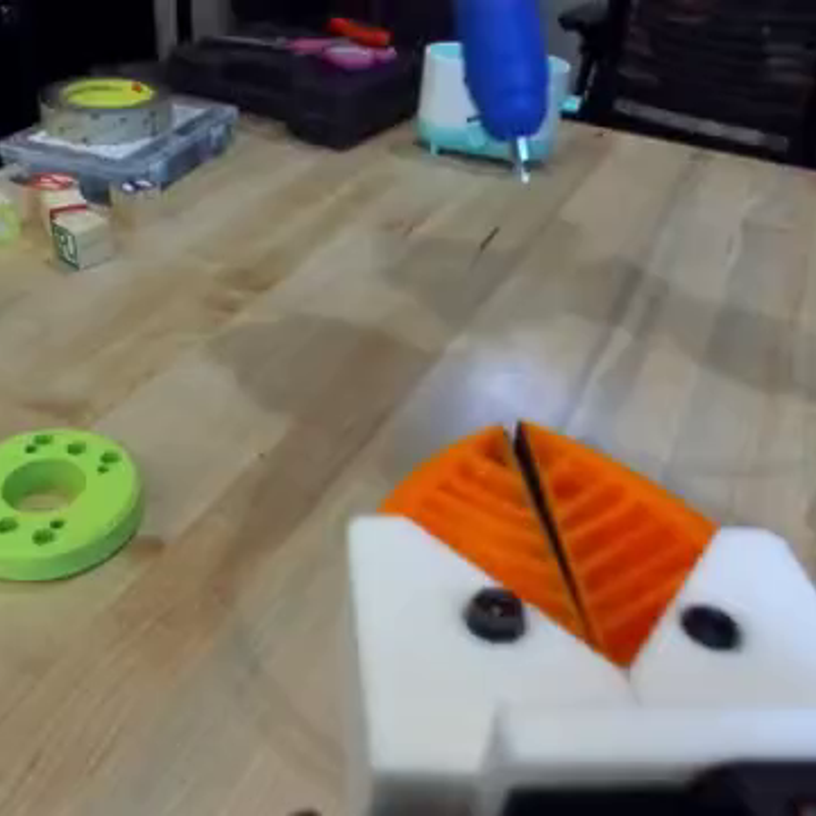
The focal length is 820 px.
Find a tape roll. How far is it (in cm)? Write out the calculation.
Position in the image: (98, 112)
Edges: (41, 111), (171, 111)
Span in pixels = 171 - 41 = 130 px
Physical span: about 10.9 cm
Distance = focal length * physical span / span in pixels = 820 * 10.9 / 130 = 68.8 cm
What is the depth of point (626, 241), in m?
0.673
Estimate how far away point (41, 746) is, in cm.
30.6
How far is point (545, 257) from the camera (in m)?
0.644
